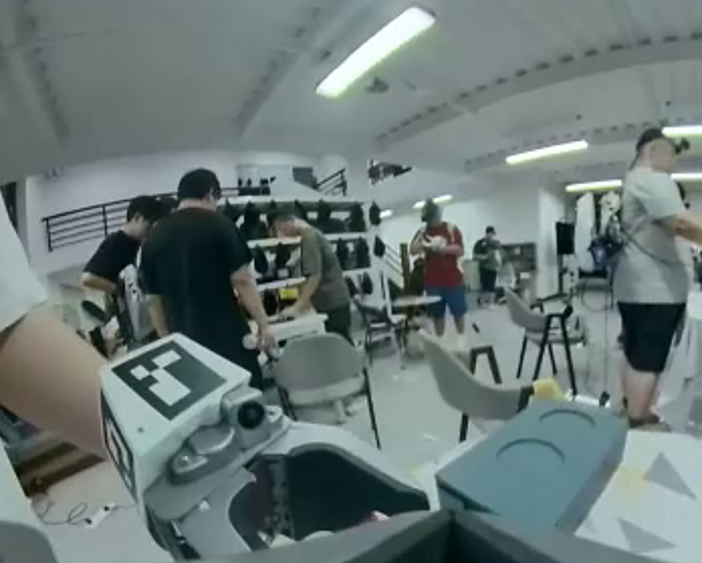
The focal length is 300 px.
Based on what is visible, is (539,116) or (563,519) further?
(539,116)

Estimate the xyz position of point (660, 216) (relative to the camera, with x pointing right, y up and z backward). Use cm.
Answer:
(122.4, 37.2, -85.7)

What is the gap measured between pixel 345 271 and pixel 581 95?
11.209 feet

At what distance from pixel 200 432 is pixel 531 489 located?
0.963 feet

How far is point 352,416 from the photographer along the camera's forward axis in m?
2.133

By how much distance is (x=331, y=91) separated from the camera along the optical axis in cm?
253.1

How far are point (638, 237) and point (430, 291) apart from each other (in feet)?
7.700

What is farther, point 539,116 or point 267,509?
point 539,116

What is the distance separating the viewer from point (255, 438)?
0.591 ft

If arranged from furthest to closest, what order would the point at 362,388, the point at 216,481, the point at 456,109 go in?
the point at 456,109
the point at 362,388
the point at 216,481

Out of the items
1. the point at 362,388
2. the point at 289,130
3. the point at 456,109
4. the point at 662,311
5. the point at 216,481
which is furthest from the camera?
the point at 289,130

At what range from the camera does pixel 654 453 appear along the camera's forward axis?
0.239 metres

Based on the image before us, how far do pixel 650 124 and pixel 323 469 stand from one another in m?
5.312

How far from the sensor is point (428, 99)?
11.079 ft

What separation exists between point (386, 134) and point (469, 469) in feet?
15.283

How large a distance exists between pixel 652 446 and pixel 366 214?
3752mm

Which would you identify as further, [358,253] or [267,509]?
[358,253]

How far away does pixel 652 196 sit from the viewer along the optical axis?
897 millimetres

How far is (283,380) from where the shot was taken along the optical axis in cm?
146.4

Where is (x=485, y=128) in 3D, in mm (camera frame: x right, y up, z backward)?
(1683, 2230, -3914)

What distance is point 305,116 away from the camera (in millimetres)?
3663

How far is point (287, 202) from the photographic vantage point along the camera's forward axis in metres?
3.299

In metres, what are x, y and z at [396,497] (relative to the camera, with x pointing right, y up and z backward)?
(0.021, -0.137, -0.163)
